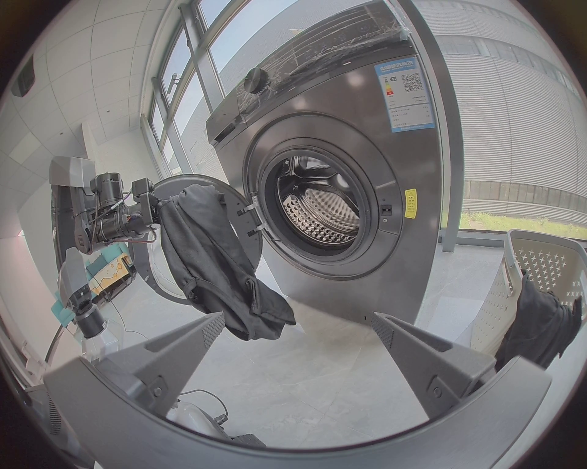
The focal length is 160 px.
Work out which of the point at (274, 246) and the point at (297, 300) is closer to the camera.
point at (274, 246)
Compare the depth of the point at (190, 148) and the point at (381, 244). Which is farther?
point at (190, 148)
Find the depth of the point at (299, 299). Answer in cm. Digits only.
69.9
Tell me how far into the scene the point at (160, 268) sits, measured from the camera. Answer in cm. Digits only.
39.2
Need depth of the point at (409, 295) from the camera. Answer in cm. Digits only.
32.7
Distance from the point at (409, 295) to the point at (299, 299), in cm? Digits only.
48.0
